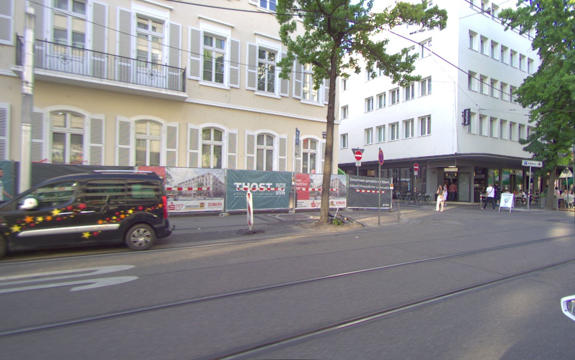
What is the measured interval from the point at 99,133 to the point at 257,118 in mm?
6601

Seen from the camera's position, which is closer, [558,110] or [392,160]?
[558,110]

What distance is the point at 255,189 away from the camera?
13.8 metres

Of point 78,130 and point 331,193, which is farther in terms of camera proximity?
point 331,193

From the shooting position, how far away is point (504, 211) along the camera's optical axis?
17.1 metres

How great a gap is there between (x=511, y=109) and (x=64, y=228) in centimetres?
3342

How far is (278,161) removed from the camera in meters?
15.1

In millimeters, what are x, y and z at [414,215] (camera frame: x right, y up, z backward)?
(6160, -1601, -14575)

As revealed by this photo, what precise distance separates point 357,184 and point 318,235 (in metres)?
8.77

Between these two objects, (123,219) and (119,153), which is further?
(119,153)

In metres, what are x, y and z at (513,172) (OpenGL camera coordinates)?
(20.96, 0.83, -27.65)

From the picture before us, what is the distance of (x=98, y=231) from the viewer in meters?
6.47

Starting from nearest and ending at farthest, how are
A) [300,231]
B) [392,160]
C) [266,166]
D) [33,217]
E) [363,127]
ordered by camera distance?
[33,217]
[300,231]
[266,166]
[392,160]
[363,127]

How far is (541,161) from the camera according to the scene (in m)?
21.3

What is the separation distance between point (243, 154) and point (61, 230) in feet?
28.3

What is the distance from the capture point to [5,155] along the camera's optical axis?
9.83 m

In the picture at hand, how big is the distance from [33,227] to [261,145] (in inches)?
390

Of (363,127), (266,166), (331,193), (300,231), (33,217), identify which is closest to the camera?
(33,217)

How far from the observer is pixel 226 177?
42.7ft

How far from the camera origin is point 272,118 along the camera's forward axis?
48.9 ft

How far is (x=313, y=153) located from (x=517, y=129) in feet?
78.2

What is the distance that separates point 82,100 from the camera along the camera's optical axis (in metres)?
10.9

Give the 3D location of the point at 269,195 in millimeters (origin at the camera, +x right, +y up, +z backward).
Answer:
(-970, -619, -14211)
